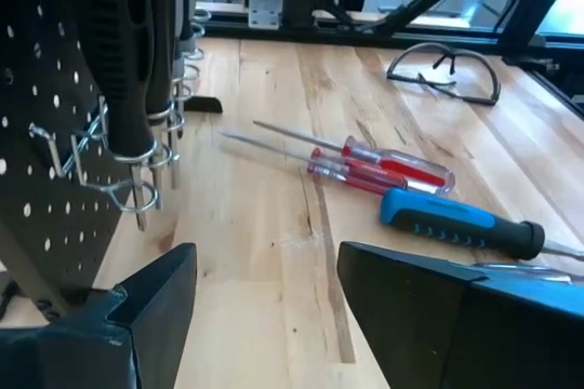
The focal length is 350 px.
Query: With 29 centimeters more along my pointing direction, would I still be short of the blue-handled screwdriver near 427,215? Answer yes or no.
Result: No.
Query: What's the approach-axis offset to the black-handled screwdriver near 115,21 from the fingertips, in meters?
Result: 0.039 meters.
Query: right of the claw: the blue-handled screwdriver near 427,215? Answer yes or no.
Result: Yes.
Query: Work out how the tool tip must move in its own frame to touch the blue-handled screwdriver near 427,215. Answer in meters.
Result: 0.140 meters to the right, 0.055 meters down and 0.165 meters forward.
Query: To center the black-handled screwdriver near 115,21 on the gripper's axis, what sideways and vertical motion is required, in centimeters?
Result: 5.5 centimeters to the left and 7.2 centimeters up.
